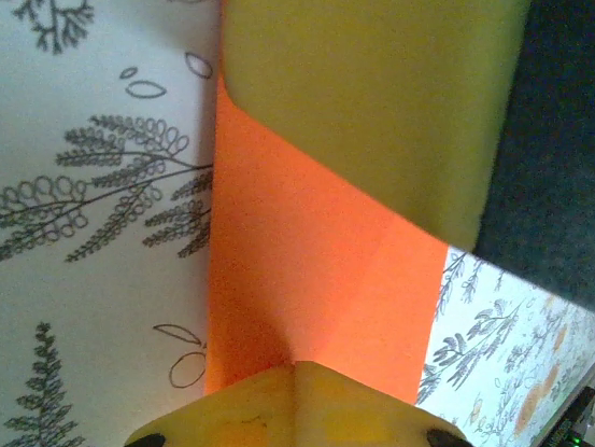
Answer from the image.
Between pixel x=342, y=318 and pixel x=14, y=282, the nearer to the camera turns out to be pixel x=14, y=282.
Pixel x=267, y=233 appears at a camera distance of eight centimetres.
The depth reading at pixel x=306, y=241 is nine centimetres.
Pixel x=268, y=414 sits seven centimetres from the camera.
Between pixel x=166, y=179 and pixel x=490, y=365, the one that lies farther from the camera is pixel x=490, y=365.
